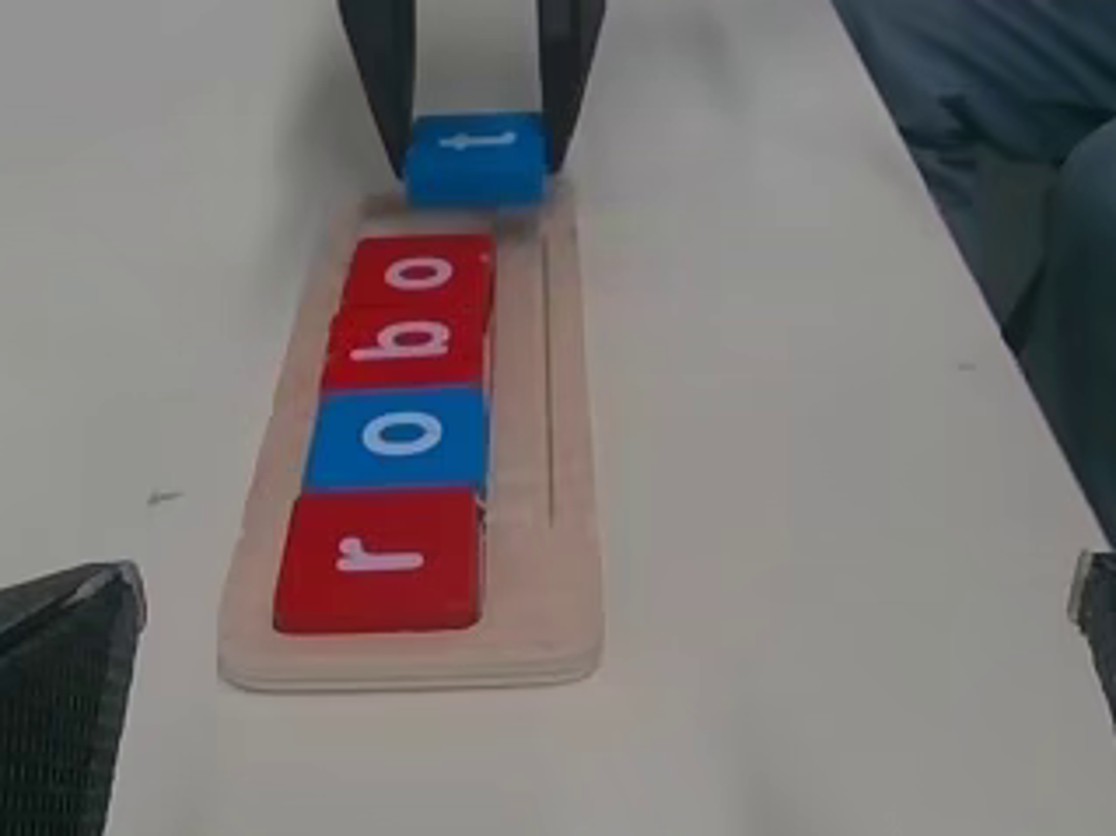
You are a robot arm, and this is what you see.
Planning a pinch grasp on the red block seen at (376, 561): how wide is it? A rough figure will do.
Approximately 3 cm
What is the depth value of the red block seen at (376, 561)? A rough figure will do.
Approximately 23 cm
